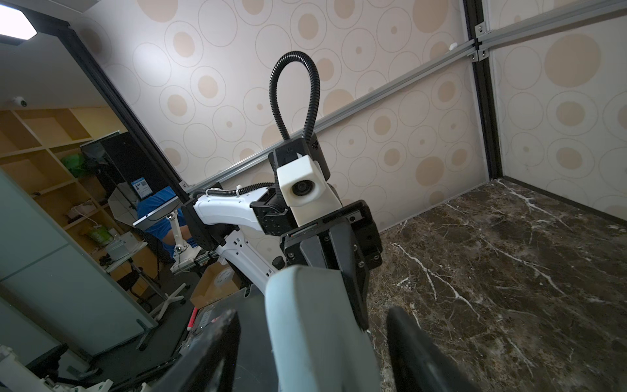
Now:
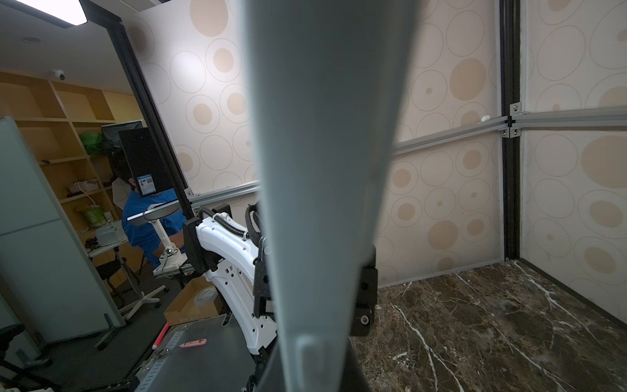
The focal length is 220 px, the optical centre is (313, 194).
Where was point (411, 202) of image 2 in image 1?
[395, 146]
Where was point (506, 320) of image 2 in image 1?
[491, 231]
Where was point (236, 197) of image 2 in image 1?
[230, 179]
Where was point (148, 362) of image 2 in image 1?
[186, 341]
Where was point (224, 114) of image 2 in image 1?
[198, 100]
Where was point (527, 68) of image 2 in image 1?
out of view
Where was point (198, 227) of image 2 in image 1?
[195, 205]
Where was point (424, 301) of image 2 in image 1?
[419, 233]
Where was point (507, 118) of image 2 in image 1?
[474, 40]
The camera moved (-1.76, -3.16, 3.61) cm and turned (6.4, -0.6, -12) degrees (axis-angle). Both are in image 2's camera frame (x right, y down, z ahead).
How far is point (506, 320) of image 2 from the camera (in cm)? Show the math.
In image 1: (491, 231)
Lens distortion: small, but non-square pixels can throw off triangulation
Depth by eye: about 54.4 cm
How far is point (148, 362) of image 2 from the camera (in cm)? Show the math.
In image 1: (186, 341)
Lens distortion: small, but non-square pixels can throw off triangulation
Depth by eye: about 60.8 cm
